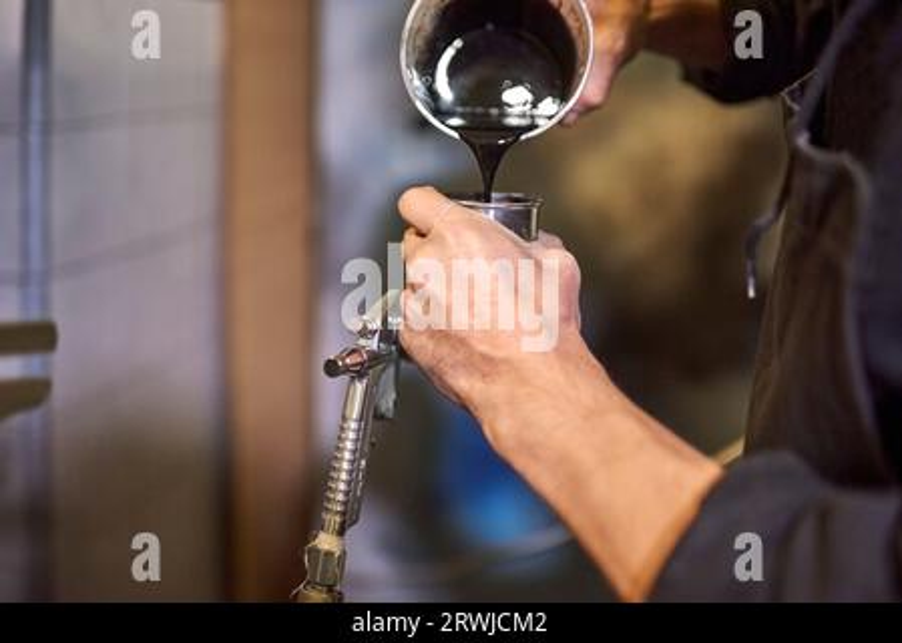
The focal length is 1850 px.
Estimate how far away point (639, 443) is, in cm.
82.1
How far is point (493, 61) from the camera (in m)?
0.955
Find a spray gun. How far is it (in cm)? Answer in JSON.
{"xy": [374, 406], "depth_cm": 93.2}
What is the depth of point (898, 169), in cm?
80.6
